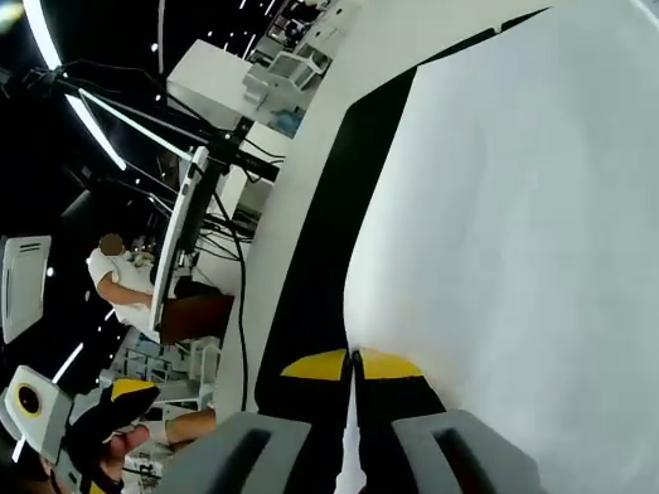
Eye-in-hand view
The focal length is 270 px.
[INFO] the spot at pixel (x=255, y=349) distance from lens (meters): 0.238
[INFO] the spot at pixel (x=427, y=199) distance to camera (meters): 0.114
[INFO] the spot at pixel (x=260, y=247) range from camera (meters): 0.337
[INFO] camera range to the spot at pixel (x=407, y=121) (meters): 0.150
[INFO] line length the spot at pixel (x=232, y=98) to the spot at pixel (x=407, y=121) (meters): 4.306
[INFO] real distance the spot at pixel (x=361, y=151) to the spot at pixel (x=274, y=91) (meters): 3.613
